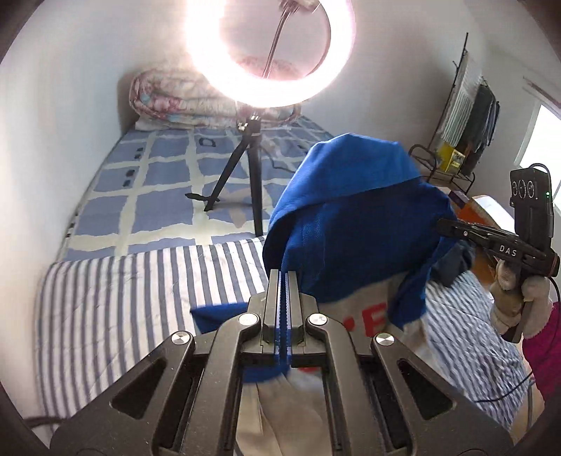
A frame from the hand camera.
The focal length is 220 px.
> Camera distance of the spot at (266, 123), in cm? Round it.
91 cm
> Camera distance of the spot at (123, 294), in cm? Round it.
23 cm
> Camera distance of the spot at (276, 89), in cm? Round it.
28 cm
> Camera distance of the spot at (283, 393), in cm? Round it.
19 cm
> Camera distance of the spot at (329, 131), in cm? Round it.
161 cm
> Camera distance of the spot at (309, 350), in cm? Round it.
6 cm
